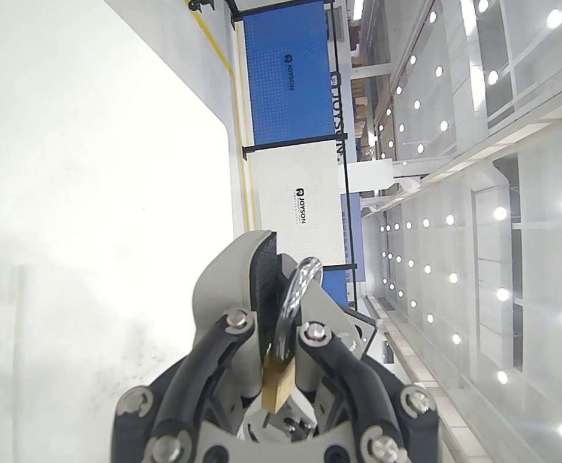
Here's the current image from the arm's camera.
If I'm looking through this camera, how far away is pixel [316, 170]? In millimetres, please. I'd say 3223 millimetres.
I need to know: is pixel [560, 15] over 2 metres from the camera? Yep
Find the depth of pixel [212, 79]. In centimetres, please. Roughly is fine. 262 centimetres from the camera.
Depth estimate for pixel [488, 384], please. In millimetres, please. The camera is 4987 millimetres from pixel [488, 384].
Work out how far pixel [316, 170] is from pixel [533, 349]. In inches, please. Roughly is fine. Just about 175 inches.
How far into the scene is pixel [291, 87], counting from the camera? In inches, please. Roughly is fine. The depth is 128 inches.
